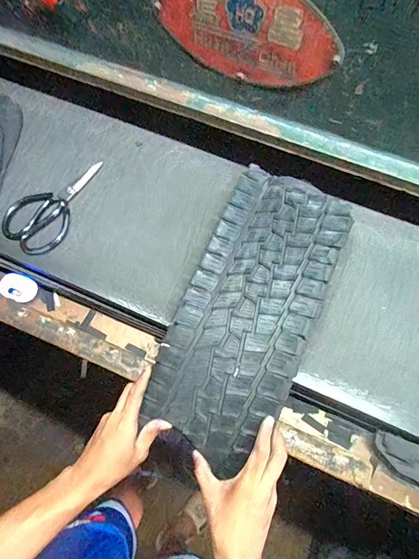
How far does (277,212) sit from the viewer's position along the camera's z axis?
530 millimetres

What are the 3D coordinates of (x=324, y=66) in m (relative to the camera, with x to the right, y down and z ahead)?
(0.137, -0.252, 0.411)

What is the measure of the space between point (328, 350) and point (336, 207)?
0.21 meters

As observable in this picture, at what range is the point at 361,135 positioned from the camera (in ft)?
1.58

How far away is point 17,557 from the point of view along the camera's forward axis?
1.260 feet

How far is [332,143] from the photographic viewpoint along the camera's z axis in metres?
0.49

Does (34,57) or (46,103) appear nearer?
(34,57)

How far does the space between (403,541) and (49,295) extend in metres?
1.25

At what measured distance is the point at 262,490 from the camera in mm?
414

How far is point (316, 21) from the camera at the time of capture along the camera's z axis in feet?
1.22

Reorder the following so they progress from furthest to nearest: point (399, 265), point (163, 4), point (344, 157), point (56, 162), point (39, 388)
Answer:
1. point (39, 388)
2. point (56, 162)
3. point (399, 265)
4. point (344, 157)
5. point (163, 4)

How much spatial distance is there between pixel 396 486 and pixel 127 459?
1.230 feet

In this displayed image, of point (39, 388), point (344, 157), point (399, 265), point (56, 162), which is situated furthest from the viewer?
point (39, 388)

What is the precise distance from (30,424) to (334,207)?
1436mm

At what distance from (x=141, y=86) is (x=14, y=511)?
605mm

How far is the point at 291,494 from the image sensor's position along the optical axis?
4.405ft

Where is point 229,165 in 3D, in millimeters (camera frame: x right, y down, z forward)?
(34, -199, 603)

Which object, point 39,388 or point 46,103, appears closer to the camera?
point 46,103

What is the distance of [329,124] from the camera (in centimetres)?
48.4

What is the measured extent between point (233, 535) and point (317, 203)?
1.486ft

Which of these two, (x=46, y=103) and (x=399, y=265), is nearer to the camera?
(x=399, y=265)

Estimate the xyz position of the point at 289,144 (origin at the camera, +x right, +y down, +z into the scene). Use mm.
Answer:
(115, -195, 499)

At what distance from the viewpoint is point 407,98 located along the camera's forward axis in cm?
40.9
